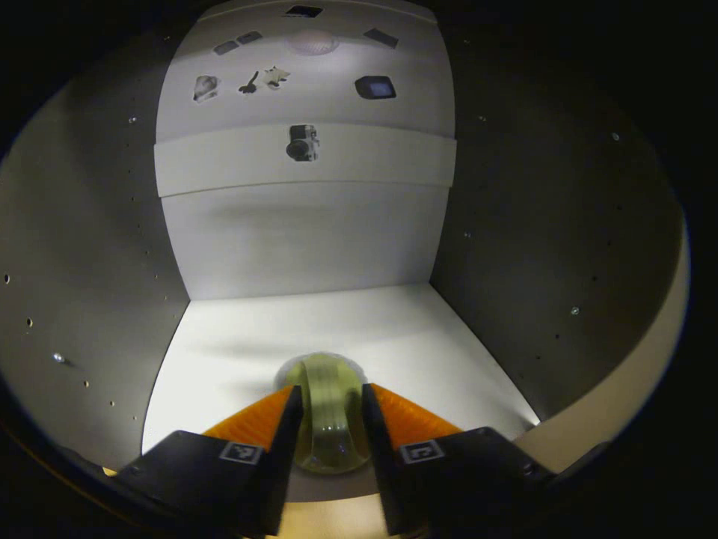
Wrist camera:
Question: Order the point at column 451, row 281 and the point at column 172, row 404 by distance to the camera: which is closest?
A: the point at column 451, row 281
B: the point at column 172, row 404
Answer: B

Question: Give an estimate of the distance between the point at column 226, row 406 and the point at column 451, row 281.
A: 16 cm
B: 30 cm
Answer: B

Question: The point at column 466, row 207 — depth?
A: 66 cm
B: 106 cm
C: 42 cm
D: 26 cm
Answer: D

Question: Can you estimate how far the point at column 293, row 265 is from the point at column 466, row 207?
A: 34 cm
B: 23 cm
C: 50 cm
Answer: B

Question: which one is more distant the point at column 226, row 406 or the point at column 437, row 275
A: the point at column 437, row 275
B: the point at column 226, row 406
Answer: A

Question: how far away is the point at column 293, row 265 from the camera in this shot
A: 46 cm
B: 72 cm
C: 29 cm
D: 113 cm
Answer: C

